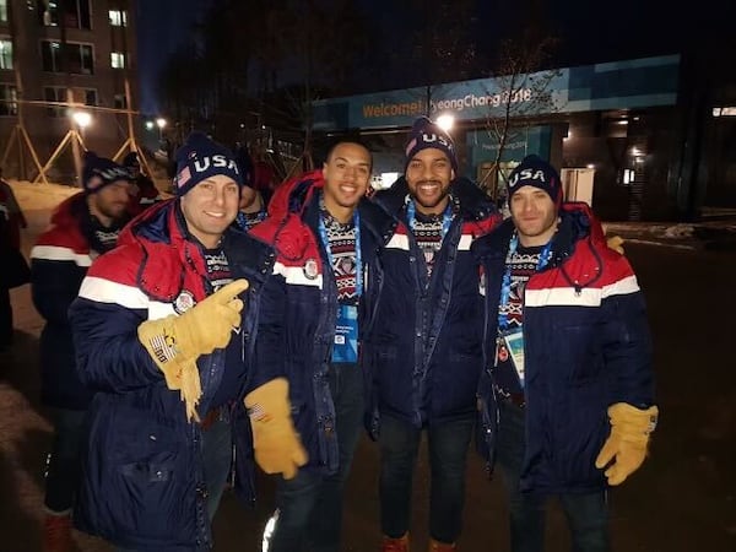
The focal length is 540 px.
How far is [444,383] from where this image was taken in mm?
2883

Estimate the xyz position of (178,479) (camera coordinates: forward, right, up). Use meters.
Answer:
(1.98, -0.69, -0.74)

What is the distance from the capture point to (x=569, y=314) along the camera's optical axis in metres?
2.41

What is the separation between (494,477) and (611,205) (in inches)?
753

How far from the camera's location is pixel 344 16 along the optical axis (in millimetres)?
21219

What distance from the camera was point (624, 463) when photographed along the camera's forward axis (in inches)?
96.9

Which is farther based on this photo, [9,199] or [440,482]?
[9,199]

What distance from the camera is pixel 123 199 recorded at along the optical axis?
3299 mm

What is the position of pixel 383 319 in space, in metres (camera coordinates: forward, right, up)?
(2.92, 0.08, -0.23)

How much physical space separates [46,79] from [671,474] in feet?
129

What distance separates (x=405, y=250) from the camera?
9.41 feet

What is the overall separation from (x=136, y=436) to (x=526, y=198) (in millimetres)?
1954

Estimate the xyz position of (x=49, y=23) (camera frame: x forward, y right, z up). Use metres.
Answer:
(32.84, -19.33, 15.31)

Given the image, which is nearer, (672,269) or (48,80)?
(672,269)

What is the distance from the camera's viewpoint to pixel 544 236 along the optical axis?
104 inches

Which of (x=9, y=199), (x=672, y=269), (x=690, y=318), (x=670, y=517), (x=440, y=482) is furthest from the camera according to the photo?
(x=672, y=269)

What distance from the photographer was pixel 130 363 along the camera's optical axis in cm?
182

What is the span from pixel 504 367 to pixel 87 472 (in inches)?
73.6

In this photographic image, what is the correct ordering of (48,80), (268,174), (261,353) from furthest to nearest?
(48,80)
(268,174)
(261,353)

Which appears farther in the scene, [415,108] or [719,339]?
[415,108]

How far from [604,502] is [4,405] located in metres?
5.02

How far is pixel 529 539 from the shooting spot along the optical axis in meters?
2.72

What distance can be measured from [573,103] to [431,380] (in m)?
18.9
